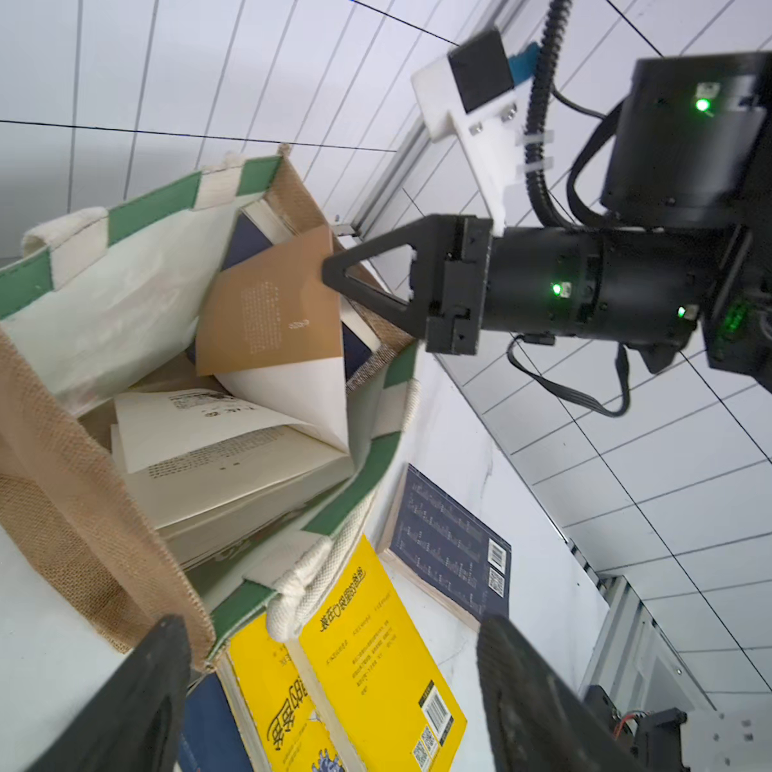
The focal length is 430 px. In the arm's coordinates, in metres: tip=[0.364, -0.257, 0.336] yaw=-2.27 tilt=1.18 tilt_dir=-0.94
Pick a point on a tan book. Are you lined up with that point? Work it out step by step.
Tan book: at (266, 307)
Going straight down, the gripper lands at: (113, 707)
Offset right in the picture ≈ 0.019 m
Offset up in the picture ≈ 0.218 m
Picture right, in the arm's axes = (cos(yaw), sin(yaw)) = (cos(-2.27), sin(-2.27)) = (-0.644, -0.765)
Picture up, in the arm's axes = (-sin(yaw), cos(yaw)) = (0.765, -0.644)
Move = offset right * picture right + offset up * picture up = 0.019 * (-0.644, -0.765) + 0.218 * (0.765, -0.644) = (0.155, -0.155) m
New position = tip + move = (0.364, -0.257) + (0.155, -0.155) = (0.519, -0.412) m
Length of the move = sqrt(0.155^2 + (-0.155)^2) = 0.219 m
Lined up (within 0.02 m)? 0.219 >= 0.02, so no
